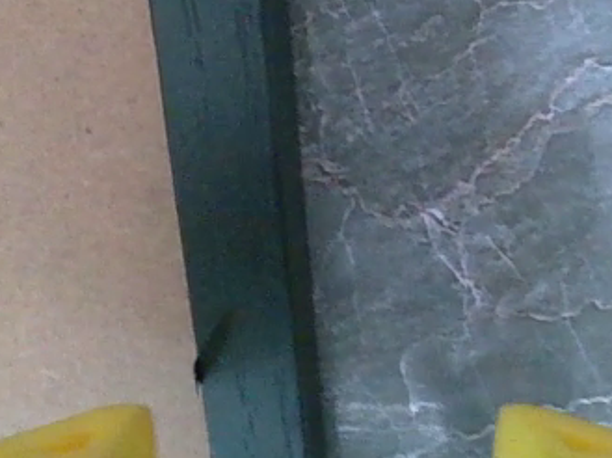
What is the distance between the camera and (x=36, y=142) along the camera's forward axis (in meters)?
0.113

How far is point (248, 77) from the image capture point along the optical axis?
100 mm

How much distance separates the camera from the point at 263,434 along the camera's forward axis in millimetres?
124

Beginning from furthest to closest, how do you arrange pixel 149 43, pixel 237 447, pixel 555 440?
pixel 237 447 > pixel 149 43 > pixel 555 440

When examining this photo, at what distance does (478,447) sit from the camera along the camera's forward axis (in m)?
0.123

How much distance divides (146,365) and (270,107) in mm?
51

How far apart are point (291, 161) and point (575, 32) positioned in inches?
1.72

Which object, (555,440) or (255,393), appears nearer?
(555,440)

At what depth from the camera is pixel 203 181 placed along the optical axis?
109 mm

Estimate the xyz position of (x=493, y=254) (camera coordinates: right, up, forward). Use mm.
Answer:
(28, -4, 110)

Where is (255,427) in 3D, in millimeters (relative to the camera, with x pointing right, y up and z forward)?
(-8, -33, 124)

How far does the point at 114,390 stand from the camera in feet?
0.420

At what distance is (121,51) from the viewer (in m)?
0.105

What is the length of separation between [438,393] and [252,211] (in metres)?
0.043

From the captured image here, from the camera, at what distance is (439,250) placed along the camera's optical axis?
11.1 cm

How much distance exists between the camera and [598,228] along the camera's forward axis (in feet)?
0.348

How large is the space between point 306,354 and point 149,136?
42 mm

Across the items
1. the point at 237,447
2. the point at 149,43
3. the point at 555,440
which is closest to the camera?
the point at 555,440

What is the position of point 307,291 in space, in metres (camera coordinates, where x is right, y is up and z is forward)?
(0.000, -0.010, 0.115)

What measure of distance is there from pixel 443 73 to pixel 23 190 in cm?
6.8

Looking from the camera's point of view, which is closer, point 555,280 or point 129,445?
point 129,445
